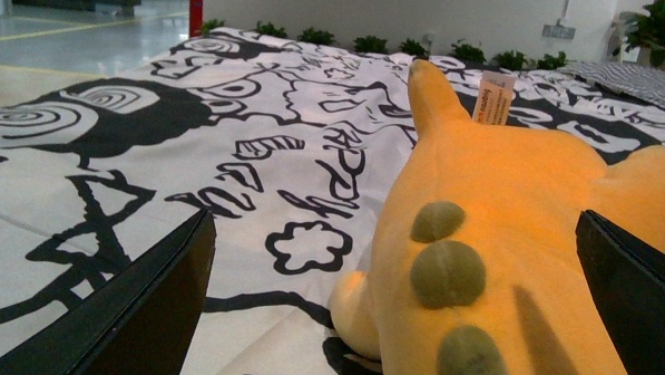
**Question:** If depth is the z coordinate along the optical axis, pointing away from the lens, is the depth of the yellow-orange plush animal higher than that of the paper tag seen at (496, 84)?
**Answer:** No.

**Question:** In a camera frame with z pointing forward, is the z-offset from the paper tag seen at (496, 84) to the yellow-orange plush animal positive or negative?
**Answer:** Negative.

